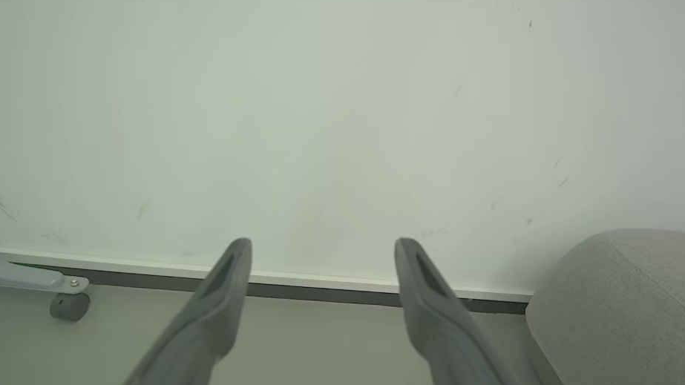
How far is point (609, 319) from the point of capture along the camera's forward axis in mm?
528

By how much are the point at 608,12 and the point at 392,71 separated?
334 mm

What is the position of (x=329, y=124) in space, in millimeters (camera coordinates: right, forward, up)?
(-23, 604, 111)

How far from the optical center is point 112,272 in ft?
2.261

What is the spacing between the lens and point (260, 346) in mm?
657

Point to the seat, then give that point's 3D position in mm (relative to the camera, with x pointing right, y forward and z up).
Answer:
(661, 326), at (409, 467, -171)

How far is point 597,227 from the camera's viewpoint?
0.762m

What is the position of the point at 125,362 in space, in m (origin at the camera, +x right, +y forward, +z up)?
(-0.368, 0.574, -0.289)

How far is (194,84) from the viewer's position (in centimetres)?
55.0

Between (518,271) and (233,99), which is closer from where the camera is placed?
(233,99)

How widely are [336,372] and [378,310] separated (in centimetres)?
18.6

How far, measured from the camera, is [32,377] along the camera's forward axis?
0.516m

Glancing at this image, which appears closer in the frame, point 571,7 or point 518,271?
point 571,7

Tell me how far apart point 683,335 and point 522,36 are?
0.455 meters

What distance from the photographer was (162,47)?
0.522 metres

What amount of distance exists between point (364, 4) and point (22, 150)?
0.599 meters

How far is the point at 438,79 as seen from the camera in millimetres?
588
